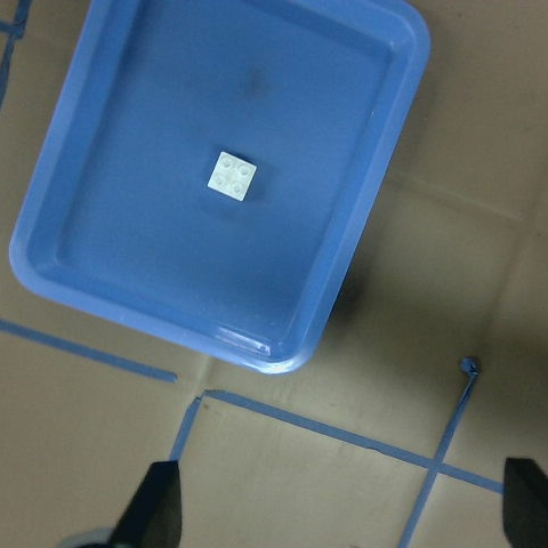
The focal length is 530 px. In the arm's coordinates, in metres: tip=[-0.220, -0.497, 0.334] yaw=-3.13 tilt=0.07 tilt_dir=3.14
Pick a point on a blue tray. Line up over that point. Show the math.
Blue tray: at (298, 88)
Going straight down, the gripper lands at: (294, 303)
Error right in the picture ~ 0.004 m
Error up in the picture ~ 0.183 m
Picture right, in the arm's axes = (cos(yaw), sin(yaw)) = (cos(-3.13), sin(-3.13)) = (-1.000, -0.012)
Picture up, in the arm's axes = (-sin(yaw), cos(yaw)) = (0.012, -1.000)
Move = error right * picture right + error up * picture up = 0.004 * (-1.000, -0.012) + 0.183 * (0.012, -1.000) = (-0.002, -0.183) m
Target = tip + move = (-0.220, -0.497) + (-0.002, -0.183) = (-0.222, -0.680) m
Distance to move = sqrt((-0.002)**2 + (-0.183)**2) = 0.183 m
Already lined up (within 0.02 m)? 0.183 >= 0.02, so no
